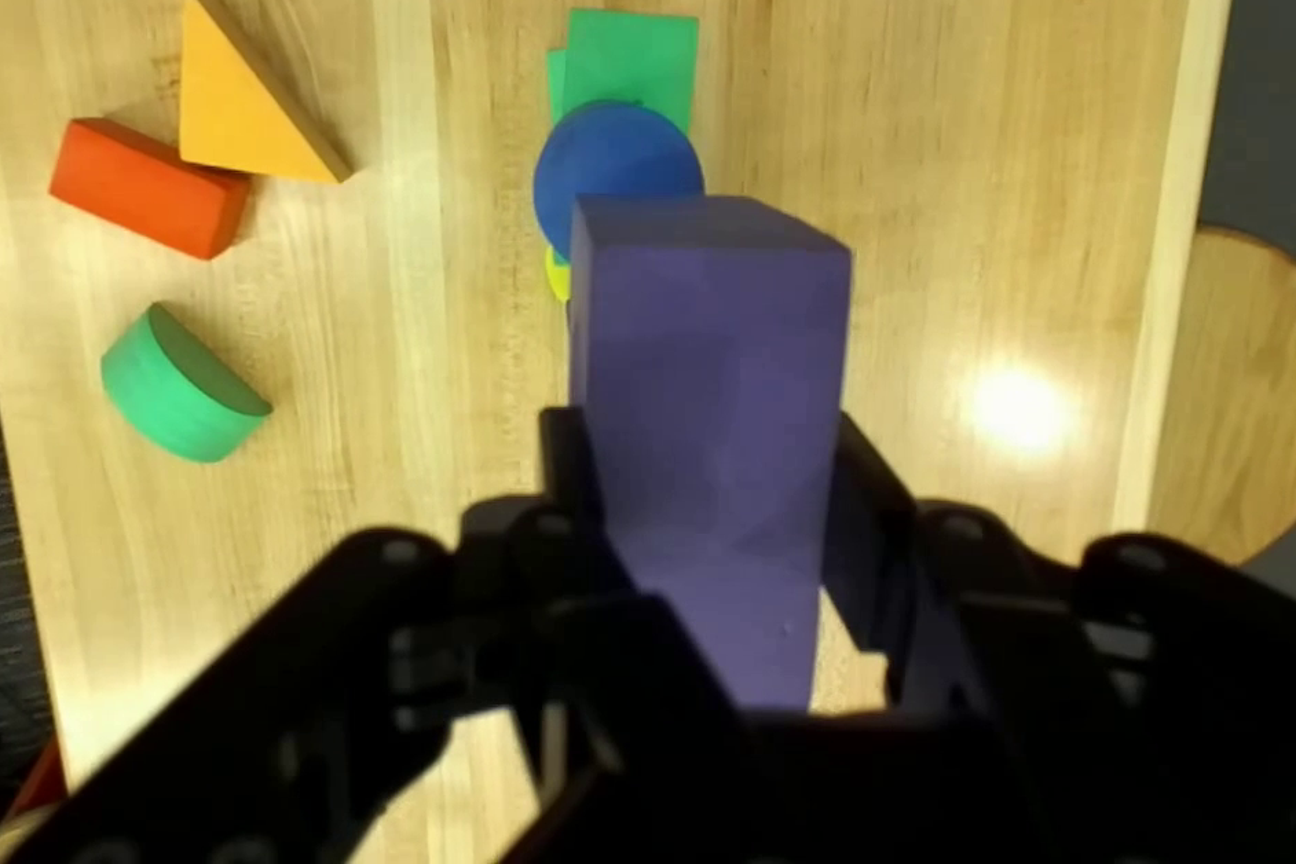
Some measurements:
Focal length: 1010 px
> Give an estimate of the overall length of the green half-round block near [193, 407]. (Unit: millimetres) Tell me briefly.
Maybe 75 millimeters.
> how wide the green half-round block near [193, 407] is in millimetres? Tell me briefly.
Just about 50 millimeters.
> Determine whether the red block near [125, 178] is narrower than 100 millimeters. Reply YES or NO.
YES
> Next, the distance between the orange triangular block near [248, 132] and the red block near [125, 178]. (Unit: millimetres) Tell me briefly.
About 59 millimeters, straight-line.
